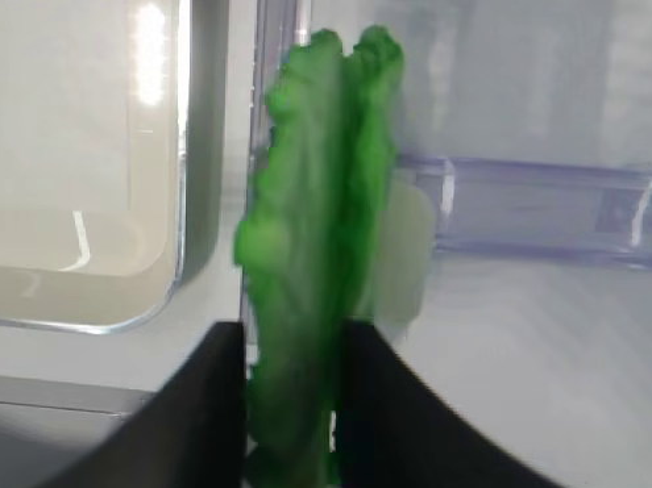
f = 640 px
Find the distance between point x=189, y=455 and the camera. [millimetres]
74 mm.
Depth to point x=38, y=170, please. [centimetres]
22.0 cm.
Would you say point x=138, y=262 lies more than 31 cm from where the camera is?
No.
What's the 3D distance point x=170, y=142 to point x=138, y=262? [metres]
0.046 m.
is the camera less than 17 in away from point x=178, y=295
Yes.
